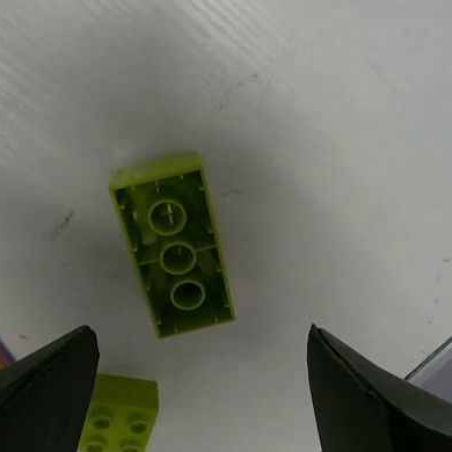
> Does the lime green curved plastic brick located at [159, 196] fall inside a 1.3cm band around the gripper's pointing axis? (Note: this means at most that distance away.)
no
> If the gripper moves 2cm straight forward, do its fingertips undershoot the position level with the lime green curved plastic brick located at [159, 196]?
yes
